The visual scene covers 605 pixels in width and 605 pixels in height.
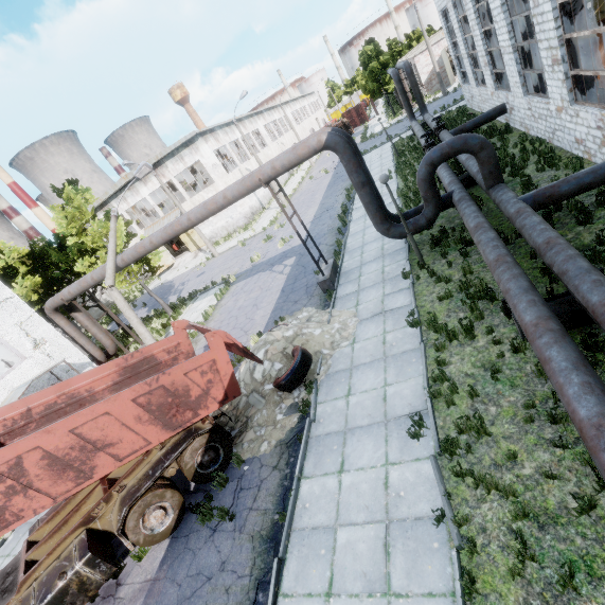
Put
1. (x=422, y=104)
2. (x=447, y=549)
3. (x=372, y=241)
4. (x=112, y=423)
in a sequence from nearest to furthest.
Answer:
(x=447, y=549) → (x=112, y=423) → (x=372, y=241) → (x=422, y=104)

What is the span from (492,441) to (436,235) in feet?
28.6

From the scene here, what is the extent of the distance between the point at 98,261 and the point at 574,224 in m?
22.8

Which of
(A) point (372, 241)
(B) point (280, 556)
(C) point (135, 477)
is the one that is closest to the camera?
(B) point (280, 556)

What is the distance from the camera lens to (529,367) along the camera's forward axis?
655cm

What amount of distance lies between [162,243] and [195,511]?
33.1 ft

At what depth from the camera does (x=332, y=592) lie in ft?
18.0

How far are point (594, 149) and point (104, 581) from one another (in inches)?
690

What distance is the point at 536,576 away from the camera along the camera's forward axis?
4302mm

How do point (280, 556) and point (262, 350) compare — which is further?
point (262, 350)

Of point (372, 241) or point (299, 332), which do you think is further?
point (372, 241)

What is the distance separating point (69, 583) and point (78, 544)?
68cm

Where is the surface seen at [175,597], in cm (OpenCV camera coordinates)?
(-250, 584, 698)

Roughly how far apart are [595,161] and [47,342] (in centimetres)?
2390

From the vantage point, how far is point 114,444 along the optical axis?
729 cm

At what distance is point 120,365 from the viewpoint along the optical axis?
9.96m

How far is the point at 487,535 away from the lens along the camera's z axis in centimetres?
491

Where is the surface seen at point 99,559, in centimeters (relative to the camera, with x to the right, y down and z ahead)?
(-410, 521, 719)

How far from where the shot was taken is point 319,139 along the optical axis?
10.8m

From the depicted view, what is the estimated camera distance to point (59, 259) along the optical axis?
823 inches

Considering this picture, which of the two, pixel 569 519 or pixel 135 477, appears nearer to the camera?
pixel 569 519

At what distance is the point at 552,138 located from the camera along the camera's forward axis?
13.3 m

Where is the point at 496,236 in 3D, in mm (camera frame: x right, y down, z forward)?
(4950, -1682, 8377)
